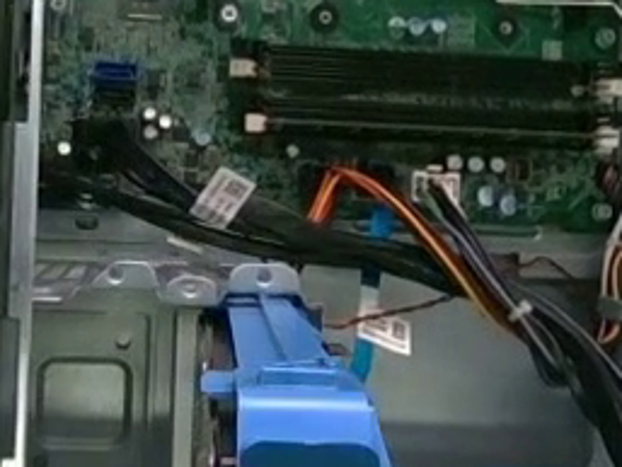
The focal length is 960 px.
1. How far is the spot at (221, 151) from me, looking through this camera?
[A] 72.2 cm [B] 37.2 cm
[B] 37.2 cm
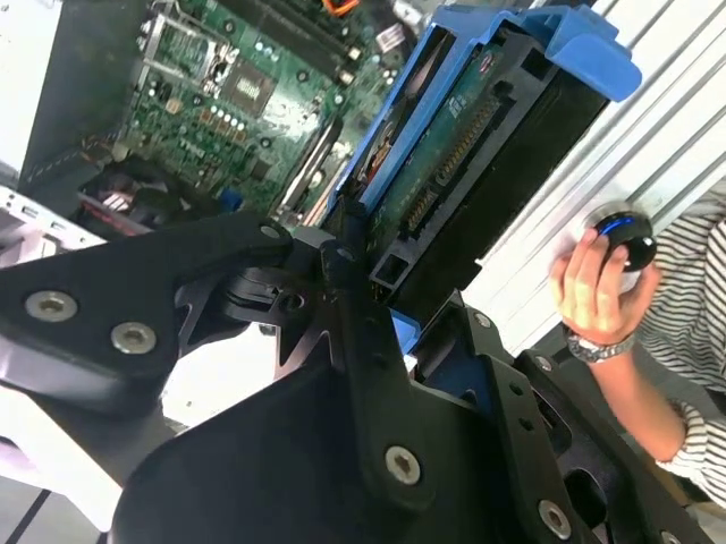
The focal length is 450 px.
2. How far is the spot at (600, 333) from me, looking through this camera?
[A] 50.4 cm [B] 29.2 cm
[A] 50.4 cm
